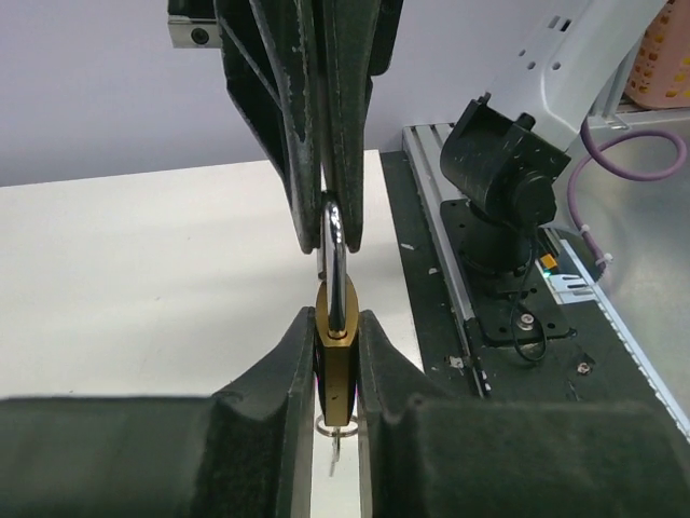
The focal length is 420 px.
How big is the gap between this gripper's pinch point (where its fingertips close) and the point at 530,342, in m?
0.25

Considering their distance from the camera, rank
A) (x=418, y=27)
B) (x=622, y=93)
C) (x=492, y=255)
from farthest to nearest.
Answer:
(x=622, y=93) > (x=418, y=27) > (x=492, y=255)

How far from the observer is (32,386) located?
353mm

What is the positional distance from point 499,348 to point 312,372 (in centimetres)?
28.2

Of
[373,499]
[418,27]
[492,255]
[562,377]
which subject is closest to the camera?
[373,499]

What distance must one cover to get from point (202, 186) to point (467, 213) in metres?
0.35

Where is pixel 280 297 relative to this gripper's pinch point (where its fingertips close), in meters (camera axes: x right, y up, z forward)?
(-0.061, -0.013, 0.258)

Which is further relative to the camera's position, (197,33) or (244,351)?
(244,351)

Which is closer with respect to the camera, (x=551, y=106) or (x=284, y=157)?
(x=284, y=157)

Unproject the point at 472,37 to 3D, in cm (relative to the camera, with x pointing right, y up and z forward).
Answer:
(17.1, 31.1, 56.6)

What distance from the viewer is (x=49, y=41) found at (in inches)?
21.27

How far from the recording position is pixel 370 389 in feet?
0.26

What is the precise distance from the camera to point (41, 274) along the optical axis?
0.46 m

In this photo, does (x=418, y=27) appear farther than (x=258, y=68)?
Yes

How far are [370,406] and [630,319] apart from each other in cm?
37.0

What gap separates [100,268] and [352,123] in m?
0.46

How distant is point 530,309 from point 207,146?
1.717 ft

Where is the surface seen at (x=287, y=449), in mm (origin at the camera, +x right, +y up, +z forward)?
(-9, -27, 61)

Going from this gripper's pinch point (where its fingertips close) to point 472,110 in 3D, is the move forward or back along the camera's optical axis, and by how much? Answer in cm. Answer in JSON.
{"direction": "forward", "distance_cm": 17.9}

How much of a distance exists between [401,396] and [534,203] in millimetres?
280

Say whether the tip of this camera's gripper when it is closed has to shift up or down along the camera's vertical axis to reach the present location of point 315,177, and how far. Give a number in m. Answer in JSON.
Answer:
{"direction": "up", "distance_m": 0.040}

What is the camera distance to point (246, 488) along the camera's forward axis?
4.6cm

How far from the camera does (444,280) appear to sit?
0.43m

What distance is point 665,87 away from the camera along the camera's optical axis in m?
0.59

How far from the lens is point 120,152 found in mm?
646

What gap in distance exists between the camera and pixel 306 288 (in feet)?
1.35

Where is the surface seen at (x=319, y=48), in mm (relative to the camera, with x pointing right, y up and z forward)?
(-7, 50, 97)
